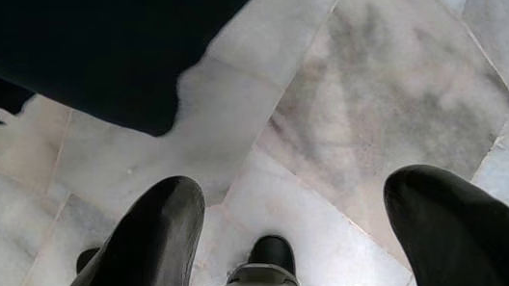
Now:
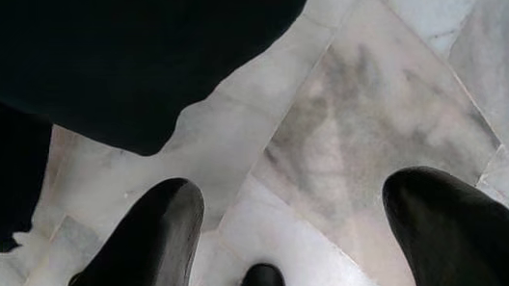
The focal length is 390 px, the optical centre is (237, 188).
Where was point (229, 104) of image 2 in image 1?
[232, 73]
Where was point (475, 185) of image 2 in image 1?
[489, 151]
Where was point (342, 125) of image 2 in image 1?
[350, 91]
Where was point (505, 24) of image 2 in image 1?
out of view
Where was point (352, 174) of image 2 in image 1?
[360, 141]
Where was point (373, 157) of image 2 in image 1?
[382, 123]
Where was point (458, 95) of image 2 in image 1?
[472, 54]
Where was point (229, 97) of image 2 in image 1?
[231, 66]
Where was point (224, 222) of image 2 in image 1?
[230, 195]
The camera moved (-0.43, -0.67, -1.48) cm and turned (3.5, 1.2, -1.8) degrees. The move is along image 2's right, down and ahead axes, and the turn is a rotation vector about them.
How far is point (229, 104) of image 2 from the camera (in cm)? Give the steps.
In image 1: (232, 73)
Lens distortion: small
Corrected for the turn = (232, 73) rotated by (-3.5, -1.2, 1.8) degrees = (227, 98)
Parallax in y = 98 - 104 = -6 px, too small to triangulate
Depth by eye: about 65.7 cm
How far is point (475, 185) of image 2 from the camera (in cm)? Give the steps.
In image 1: (489, 151)
Lens distortion: small
Corrected for the turn = (489, 151) rotated by (-3.5, -1.2, 1.8) degrees = (477, 183)
Parallax in x = 477 - 475 = 2 px, too small to triangulate
Depth by eye: about 60.8 cm
